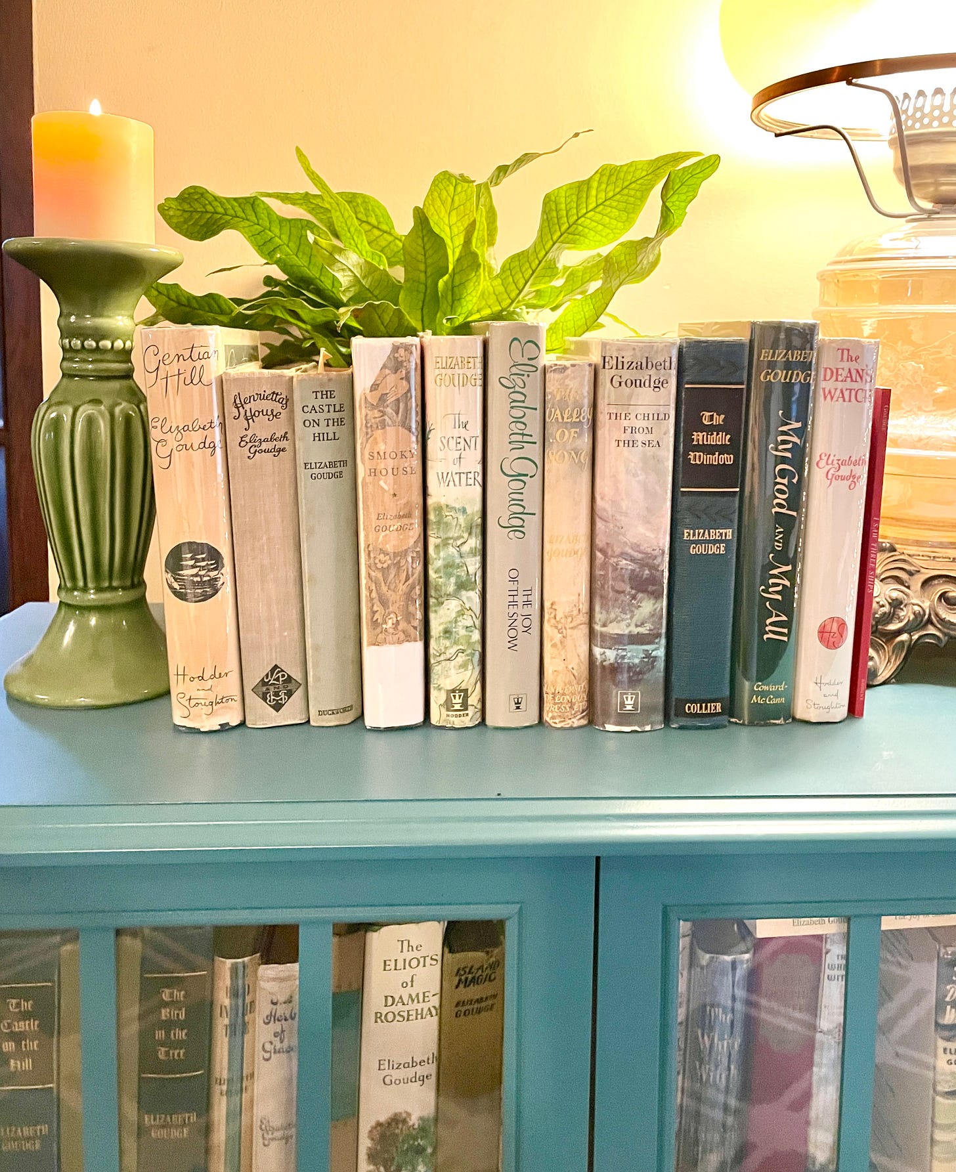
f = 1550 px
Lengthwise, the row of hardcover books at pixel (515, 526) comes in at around 15.0 inches.
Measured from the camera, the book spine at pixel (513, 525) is 32.2 inches away.
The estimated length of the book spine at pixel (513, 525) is 8.3 inches.
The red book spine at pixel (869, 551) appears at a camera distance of 33.1 inches.
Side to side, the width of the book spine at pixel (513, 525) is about 1.0 inches.
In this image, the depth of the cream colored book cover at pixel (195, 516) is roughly 31.6 inches.
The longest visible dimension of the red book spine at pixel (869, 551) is 7.0 inches.
